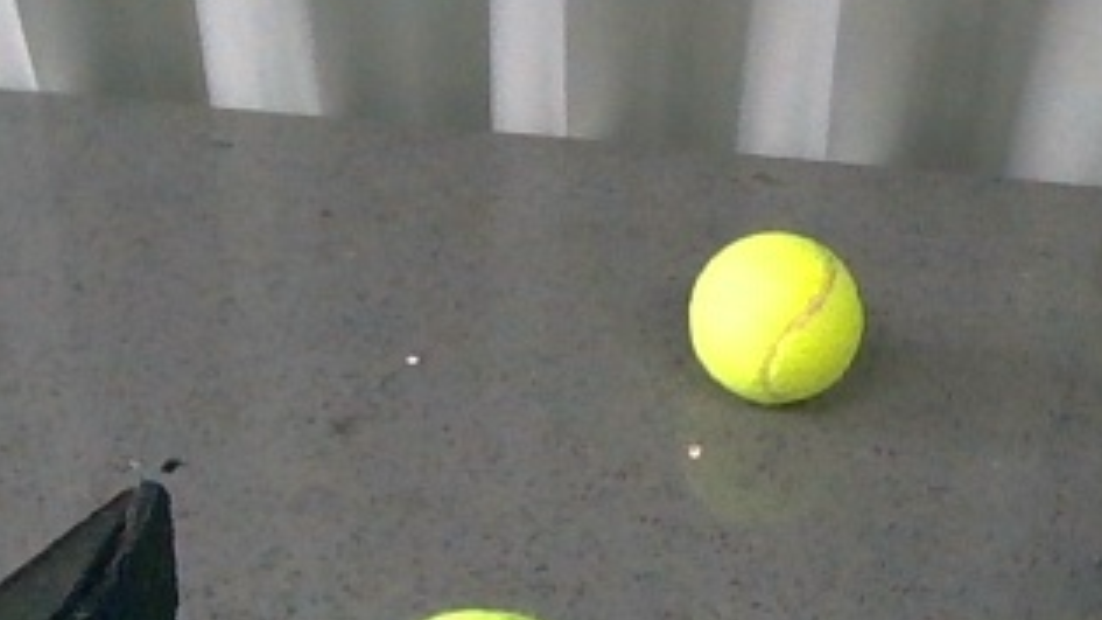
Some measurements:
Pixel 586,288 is 0 centimeters above the table.
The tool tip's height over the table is 27 centimeters.
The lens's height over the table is 34 centimeters.
